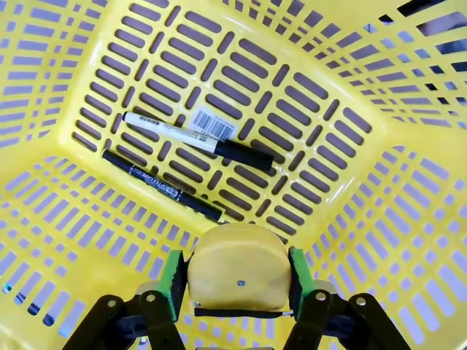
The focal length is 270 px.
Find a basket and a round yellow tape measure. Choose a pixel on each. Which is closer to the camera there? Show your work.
Basket: pixel (379, 168), depth ≈ 20.9 cm
Round yellow tape measure: pixel (237, 270), depth ≈ 12.1 cm
Depths: 12.1 < 20.9
Closer: round yellow tape measure
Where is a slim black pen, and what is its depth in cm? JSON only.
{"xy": [160, 184], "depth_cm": 23.8}
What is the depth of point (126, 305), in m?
0.09
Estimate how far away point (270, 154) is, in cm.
23.2
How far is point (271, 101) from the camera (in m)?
0.22
